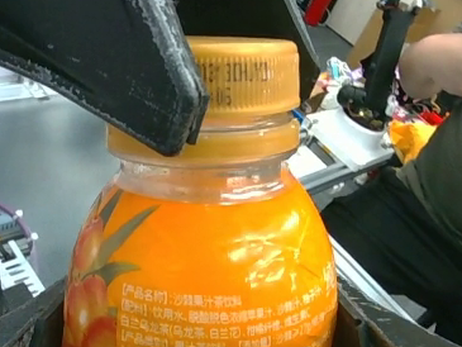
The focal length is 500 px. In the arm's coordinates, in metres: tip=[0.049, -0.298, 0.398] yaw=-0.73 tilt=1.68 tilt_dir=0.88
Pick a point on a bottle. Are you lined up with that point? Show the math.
Bottle: pixel (201, 299)
Going straight down, the gripper lands: below the image
Error right in the image ≈ -0.013 m
Error up in the image ≈ -0.042 m, ignoring height (the point only appears above the landing spot because of the viewpoint)
Image right, in the arm's axes = (cos(yaw), sin(yaw)) = (cos(-0.73), sin(-0.73)) = (0.745, -0.667)
Image up, in the arm's axes = (-sin(yaw), cos(yaw)) = (0.667, 0.745)
Move = error right × image right + error up × image up = -0.013 × (0.745, -0.667) + (-0.042) × (0.667, 0.745) = (-0.038, -0.023) m
New position = tip + move = (0.049, -0.298) + (-0.038, -0.023) = (0.011, -0.321) m
Length of the move = √((-0.038)² + (-0.023)²) = 0.044 m
Lined up (within 0.02 m)? 0.044 ≥ 0.02, so no
